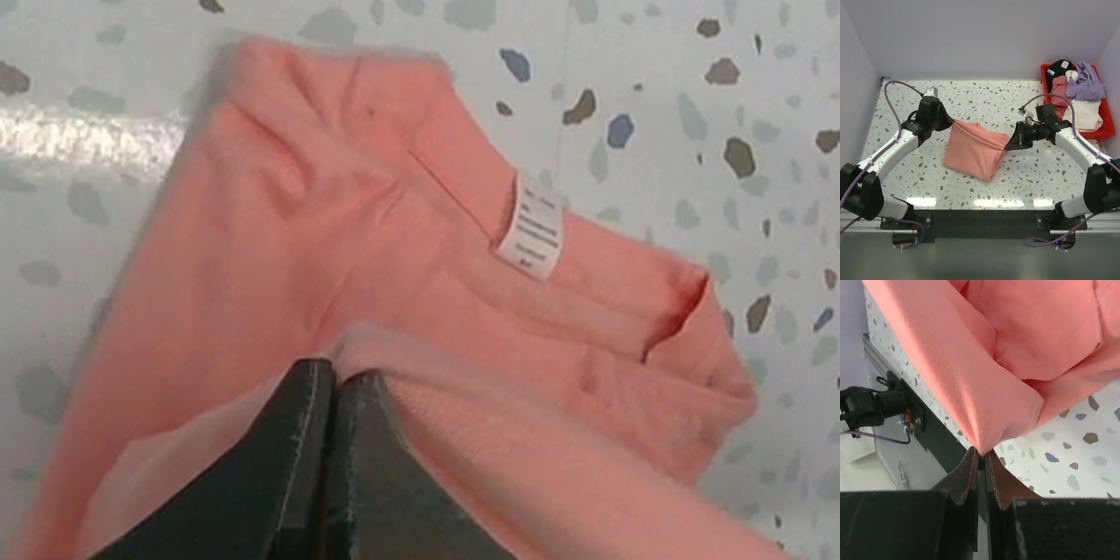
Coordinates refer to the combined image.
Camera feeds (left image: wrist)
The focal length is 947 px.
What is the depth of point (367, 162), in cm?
31.5
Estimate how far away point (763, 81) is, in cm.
42.1
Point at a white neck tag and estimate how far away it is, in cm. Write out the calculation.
Location: (534, 226)
Endpoints: (524, 269), (544, 190)
Size in pixels = sqrt((544 - 524)^2 + (269 - 190)^2) = 81 px
Real size: about 3.2 cm
Depth = focal length * real size / size in pixels = 947 * 3.2 / 81 = 37.4 cm
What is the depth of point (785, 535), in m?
0.43
